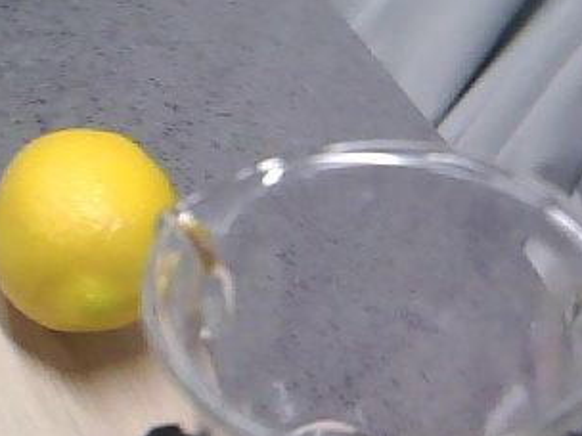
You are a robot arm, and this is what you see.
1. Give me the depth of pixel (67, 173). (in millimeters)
320mm or so.
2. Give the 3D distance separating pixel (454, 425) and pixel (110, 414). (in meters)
roughly 0.228m
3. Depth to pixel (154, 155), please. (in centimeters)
About 48.6cm from the camera.
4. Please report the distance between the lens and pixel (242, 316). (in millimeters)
Looks like 111mm.
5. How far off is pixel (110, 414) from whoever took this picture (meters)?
Estimated at 0.335m.
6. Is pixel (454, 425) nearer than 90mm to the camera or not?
No
